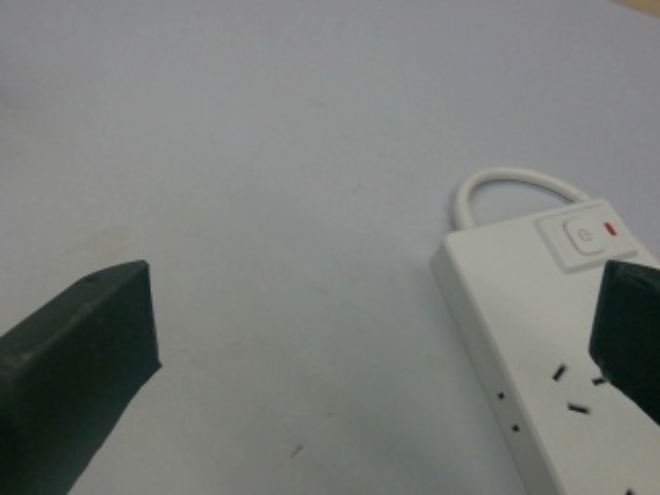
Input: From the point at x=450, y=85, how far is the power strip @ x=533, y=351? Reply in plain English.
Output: My estimate is 18.3 cm.
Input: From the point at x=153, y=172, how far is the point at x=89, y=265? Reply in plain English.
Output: My estimate is 6.1 cm.
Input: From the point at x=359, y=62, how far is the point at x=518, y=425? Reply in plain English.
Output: My estimate is 23.3 cm.
